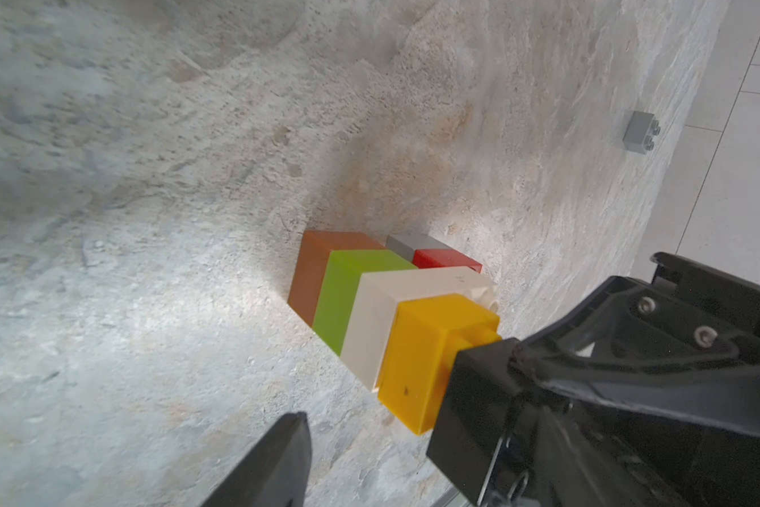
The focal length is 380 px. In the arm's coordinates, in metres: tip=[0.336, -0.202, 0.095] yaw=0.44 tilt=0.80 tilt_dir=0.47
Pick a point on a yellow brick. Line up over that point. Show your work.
Yellow brick: pixel (444, 324)
Going straight down, the gripper lands at: (272, 284)
Offset right in the image ≈ 0.019 m
Offset up in the image ≈ 0.012 m (as if seen from straight overhead; perspective puts the point's pixel below the landing spot)
Image right, in the arm's axes = (cos(yaw), sin(yaw)) = (cos(0.44), sin(0.44)) = (0.905, 0.426)
Image up, in the arm's axes = (-sin(yaw), cos(yaw)) = (-0.426, 0.905)
Move = offset right × image right + offset up × image up = 0.019 × (0.905, 0.426) + 0.012 × (-0.426, 0.905) = (0.012, 0.019) m
Goal = tip + move = (0.336, -0.202) + (0.012, 0.019) = (0.348, -0.183) m
Distance to move = √(0.012² + 0.019²) = 0.022 m
Lined up before the move (within 0.02 m)? 0.022 ≥ 0.02, so no
